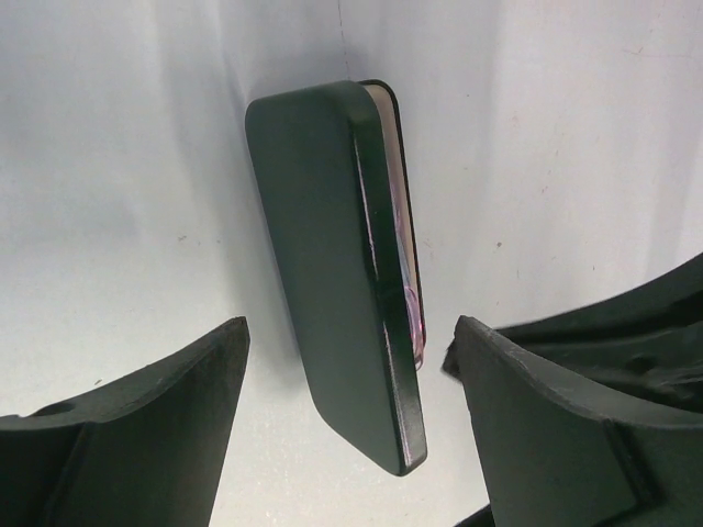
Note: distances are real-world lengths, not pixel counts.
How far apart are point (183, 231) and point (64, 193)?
4.6cm

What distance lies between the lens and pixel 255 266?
210 mm

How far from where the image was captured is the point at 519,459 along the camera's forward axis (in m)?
0.094

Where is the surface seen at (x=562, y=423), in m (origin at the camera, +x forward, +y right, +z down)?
(0.074, 0.036, 0.027)

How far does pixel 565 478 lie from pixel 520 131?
266 mm

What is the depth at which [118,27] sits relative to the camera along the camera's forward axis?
158 millimetres

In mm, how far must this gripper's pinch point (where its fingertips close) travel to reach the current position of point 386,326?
14

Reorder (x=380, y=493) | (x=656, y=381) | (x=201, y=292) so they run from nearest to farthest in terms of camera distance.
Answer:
(x=656, y=381), (x=201, y=292), (x=380, y=493)

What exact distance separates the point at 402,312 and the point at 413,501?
9.18 inches

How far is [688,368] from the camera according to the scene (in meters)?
0.131

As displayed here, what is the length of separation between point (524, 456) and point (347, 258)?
84mm

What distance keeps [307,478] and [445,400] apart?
0.115 meters

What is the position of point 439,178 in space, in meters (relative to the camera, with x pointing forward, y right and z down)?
(0.262, 0.052, -0.054)

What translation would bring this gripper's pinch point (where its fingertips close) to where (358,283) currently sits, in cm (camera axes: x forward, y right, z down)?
(0.3, 0.3, -1.2)

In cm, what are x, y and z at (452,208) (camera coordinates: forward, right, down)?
(27.4, 6.2, -3.8)

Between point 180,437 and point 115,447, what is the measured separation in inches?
1.01

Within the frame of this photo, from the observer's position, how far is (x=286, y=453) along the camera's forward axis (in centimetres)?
24.6

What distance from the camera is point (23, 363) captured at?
0.545ft

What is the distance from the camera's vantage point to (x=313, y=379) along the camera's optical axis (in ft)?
0.700

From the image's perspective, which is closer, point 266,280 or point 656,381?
point 656,381

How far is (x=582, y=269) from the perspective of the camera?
379mm

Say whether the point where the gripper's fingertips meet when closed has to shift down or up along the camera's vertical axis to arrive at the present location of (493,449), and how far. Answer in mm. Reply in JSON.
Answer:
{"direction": "down", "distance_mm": 30}

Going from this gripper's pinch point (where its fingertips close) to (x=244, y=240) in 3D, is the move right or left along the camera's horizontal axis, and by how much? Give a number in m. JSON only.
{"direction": "left", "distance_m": 0.051}

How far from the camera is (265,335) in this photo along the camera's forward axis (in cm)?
22.1

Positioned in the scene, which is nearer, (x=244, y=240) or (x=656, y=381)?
(x=656, y=381)

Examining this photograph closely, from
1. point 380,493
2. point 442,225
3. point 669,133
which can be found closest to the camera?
point 442,225
